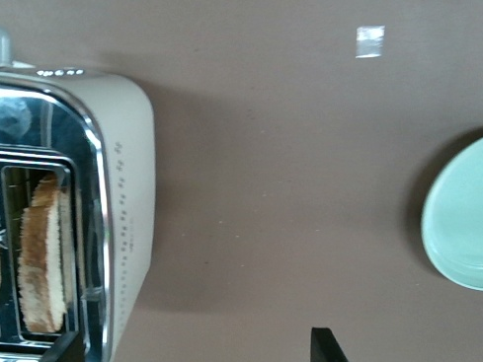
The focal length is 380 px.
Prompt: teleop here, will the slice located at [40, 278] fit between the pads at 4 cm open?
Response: Yes

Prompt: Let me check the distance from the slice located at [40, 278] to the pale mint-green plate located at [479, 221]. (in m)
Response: 0.461

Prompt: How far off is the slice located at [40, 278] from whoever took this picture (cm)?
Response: 22.8

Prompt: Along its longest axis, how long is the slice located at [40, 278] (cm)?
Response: 9.5

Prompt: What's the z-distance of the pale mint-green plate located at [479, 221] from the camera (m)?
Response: 0.442

